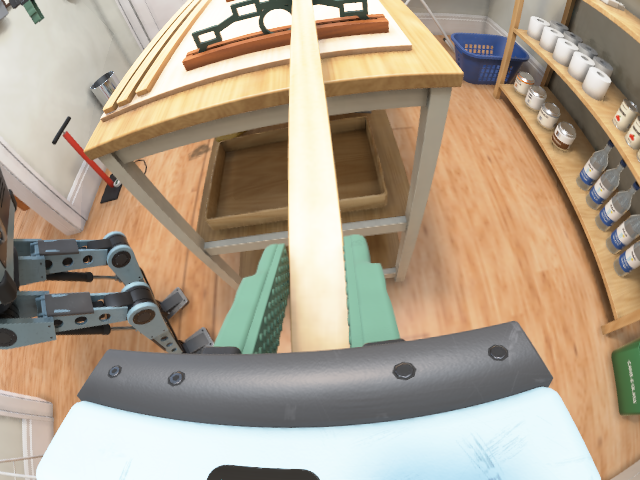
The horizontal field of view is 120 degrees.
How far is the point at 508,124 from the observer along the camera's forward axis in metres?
1.410

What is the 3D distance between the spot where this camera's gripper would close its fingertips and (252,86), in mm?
348

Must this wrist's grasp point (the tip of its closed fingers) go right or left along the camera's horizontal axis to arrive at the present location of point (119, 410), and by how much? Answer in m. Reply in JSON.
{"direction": "left", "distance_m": 0.044}

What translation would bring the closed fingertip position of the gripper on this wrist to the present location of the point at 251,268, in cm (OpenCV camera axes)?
(-25.7, 9.9, 97.5)

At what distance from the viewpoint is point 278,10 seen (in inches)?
20.79

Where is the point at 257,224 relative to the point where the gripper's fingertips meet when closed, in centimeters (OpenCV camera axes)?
(-16.5, -5.0, 65.0)

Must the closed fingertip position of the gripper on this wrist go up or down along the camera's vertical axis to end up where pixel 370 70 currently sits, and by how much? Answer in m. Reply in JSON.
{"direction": "up", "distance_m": 0.244}

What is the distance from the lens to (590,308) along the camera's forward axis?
2.948 ft

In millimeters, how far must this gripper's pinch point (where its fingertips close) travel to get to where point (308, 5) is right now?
365

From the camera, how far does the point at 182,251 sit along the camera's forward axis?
1.309m

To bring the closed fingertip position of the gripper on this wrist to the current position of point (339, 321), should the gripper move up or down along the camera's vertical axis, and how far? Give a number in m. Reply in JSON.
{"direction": "down", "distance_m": 0.028}

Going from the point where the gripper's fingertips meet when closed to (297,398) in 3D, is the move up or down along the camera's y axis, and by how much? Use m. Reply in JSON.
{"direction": "down", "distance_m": 0.022}

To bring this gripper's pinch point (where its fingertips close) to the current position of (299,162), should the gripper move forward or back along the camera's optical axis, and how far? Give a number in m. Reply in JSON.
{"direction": "forward", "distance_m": 0.028}

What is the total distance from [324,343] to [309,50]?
0.257 meters

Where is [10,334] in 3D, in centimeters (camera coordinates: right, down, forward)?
(-68.3, 20.8, 39.9)

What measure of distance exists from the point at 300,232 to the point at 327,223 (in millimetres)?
15

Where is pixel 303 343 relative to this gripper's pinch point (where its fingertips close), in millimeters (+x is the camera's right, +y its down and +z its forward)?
(-6, 37, -22)

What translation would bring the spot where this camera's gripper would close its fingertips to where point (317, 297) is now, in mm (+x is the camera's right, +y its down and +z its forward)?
(0, 18, -13)

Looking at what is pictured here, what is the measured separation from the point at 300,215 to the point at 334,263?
3.4 centimetres

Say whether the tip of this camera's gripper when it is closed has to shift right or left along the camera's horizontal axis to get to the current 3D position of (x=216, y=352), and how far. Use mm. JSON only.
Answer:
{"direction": "left", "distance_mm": 28}
